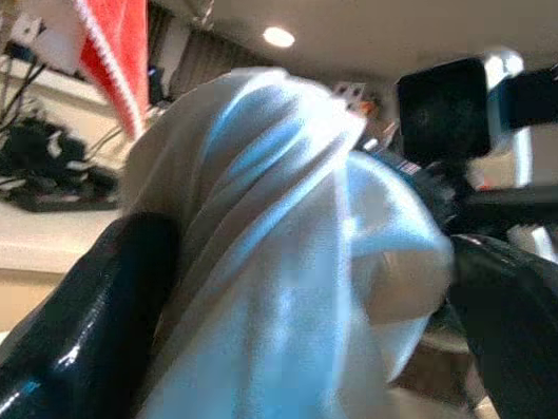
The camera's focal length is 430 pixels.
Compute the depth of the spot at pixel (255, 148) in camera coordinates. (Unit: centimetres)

8.6 cm

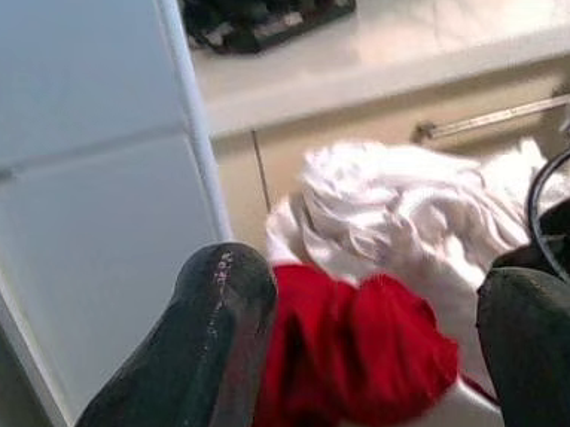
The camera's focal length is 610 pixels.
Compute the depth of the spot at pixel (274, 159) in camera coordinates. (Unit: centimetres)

65.7 cm

